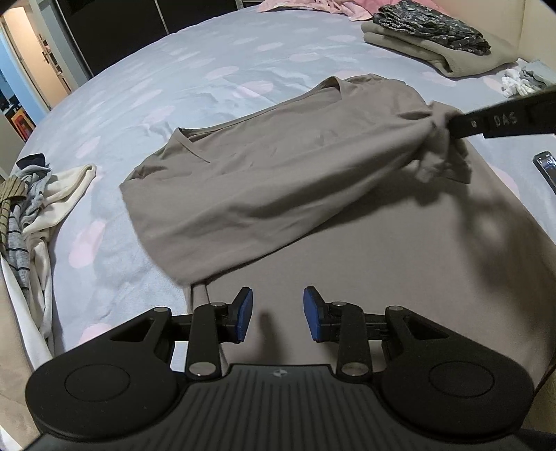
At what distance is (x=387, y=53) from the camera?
0.448m

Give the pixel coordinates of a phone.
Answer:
(546, 167)

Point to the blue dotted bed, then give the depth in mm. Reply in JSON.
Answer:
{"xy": [195, 69], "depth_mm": 532}

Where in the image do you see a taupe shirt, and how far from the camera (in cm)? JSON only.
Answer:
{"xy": [278, 173], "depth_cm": 22.4}

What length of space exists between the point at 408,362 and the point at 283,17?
1.139 meters

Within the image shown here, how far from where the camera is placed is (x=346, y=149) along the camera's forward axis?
19.9 centimetres

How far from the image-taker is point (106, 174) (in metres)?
0.344

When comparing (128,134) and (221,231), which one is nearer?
(221,231)

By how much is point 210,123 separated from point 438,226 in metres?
0.331

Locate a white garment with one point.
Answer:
[518,82]

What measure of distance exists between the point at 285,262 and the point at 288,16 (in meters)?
1.054

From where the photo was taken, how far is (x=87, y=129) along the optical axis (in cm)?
49.0

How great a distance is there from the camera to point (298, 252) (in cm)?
21.8

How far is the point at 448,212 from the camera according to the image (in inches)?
8.50

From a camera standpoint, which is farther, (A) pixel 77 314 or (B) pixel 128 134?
(B) pixel 128 134

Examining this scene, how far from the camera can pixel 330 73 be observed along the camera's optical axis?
0.407 metres

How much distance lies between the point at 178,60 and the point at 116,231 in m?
0.651

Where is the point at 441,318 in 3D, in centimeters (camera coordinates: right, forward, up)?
(12.8, 16.8, -6.9)

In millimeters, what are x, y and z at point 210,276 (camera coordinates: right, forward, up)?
(-59, 214, -38)

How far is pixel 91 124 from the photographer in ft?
1.649

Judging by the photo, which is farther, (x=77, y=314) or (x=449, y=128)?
(x=77, y=314)
